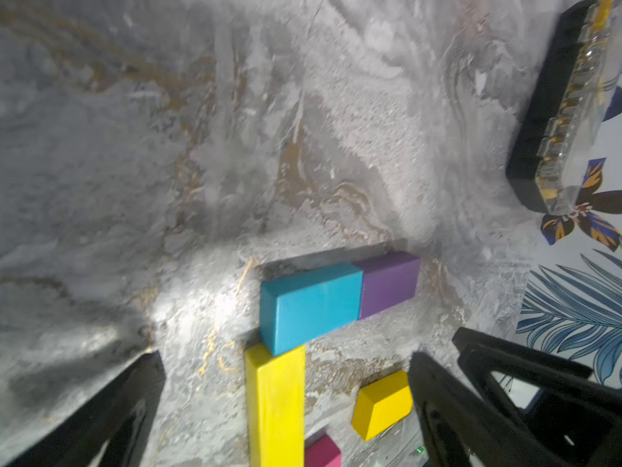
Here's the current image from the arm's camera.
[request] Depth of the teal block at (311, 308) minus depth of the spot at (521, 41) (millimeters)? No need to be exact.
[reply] -124
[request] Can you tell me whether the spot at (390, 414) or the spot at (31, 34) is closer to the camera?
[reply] spot at (31, 34)
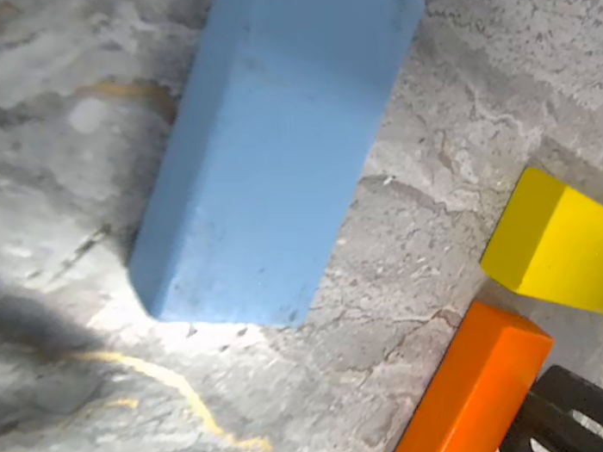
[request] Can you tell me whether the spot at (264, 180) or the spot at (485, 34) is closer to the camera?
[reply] spot at (264, 180)
